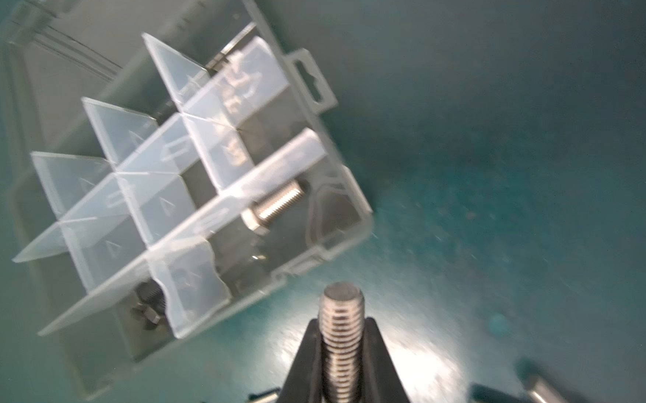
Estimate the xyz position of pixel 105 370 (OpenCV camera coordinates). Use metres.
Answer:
(-0.198, 0.145, 0.251)

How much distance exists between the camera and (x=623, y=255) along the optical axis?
0.144 m

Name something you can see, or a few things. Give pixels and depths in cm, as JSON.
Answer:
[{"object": "silver hex bolt", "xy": [342, 303], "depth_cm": 6.7}]

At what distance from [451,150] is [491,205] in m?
0.046

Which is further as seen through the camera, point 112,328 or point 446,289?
point 112,328

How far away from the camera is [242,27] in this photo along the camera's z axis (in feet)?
0.711

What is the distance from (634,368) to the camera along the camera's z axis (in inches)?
5.69

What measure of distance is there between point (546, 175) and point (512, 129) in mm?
36

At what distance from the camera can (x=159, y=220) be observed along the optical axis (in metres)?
0.212

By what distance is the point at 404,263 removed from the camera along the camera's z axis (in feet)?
0.625

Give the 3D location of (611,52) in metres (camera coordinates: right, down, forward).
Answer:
(0.183, -0.089, 0.141)

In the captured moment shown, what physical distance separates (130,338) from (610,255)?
411mm

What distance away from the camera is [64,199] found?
0.763 ft

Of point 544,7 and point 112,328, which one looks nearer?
point 544,7

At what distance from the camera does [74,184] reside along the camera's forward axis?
0.801ft

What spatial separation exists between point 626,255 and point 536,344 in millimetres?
78

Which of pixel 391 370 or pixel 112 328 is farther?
pixel 112 328

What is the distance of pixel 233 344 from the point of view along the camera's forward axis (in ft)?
0.816
